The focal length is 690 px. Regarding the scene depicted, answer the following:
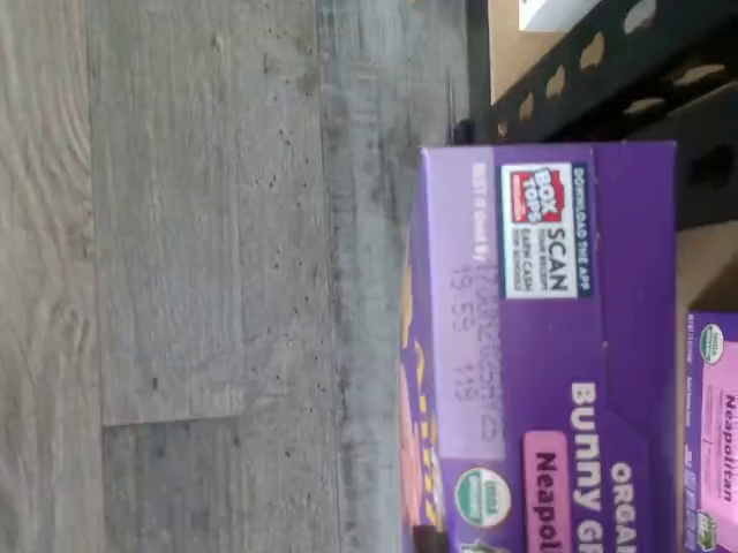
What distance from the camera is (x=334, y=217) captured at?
45.1 cm

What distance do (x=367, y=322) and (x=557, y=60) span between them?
210 mm

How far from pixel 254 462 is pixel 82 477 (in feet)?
0.334

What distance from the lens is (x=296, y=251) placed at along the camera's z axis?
1.464ft

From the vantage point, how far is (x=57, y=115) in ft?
1.402

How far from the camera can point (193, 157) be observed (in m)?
0.438

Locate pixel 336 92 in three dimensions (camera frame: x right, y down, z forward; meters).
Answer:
(-0.028, -0.128, 0.453)

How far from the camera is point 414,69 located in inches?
18.15

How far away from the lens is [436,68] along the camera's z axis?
463 mm

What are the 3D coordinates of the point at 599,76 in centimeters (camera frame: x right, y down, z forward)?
(8.2, -7.9, 26.0)

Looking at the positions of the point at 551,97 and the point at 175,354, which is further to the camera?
the point at 175,354

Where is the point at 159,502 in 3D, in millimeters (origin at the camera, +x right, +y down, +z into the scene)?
(-134, 131, 428)

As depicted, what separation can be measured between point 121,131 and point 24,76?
6.5 cm

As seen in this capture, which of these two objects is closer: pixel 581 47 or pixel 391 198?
pixel 581 47

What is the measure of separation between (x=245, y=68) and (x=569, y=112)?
237mm

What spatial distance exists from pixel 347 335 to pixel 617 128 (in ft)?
0.758

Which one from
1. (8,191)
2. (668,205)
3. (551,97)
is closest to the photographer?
(668,205)

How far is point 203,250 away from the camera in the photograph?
437 mm

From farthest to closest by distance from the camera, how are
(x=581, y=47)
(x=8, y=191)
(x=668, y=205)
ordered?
(x=8, y=191) > (x=581, y=47) > (x=668, y=205)

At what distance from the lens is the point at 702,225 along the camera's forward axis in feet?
0.646

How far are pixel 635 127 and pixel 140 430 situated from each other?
1.081 feet

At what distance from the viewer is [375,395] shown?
0.451 m

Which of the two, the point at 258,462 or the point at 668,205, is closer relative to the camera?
the point at 668,205
